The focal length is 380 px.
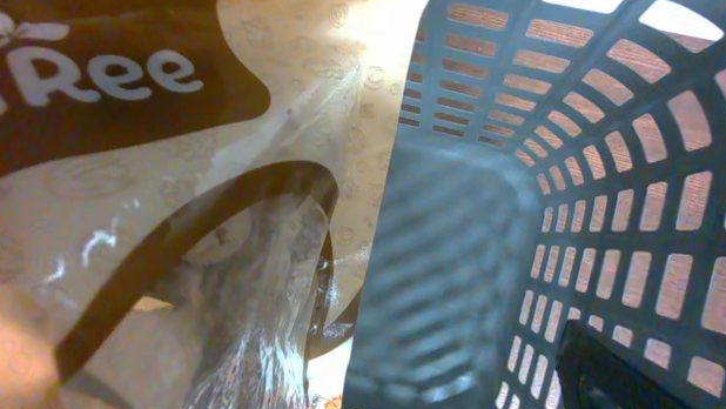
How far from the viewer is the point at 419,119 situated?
0.290 m

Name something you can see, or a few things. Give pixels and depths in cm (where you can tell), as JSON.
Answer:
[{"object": "basket lattice", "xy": [602, 168], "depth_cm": 21.3}, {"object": "bag", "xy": [143, 202]}]

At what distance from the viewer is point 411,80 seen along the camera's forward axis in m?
0.237

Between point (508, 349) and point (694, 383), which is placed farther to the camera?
point (508, 349)

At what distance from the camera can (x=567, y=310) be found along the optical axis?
22.1 centimetres

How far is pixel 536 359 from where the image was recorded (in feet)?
0.805

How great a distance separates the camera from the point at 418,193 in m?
0.330

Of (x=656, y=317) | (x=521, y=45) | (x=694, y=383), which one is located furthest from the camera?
(x=521, y=45)

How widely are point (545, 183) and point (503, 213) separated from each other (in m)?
0.043

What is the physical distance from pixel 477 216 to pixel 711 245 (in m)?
0.187

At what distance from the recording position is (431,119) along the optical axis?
28.4 centimetres

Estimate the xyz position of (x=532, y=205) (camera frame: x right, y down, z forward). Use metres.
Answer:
(0.136, 0.000, 0.303)

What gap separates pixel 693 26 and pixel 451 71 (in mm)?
106

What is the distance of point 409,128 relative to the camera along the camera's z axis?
30.9cm

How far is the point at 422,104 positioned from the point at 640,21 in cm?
13.8

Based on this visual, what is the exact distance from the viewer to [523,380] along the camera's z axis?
25.4cm

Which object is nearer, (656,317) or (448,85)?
(656,317)

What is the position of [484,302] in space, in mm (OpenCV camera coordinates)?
(100, 80, 313)
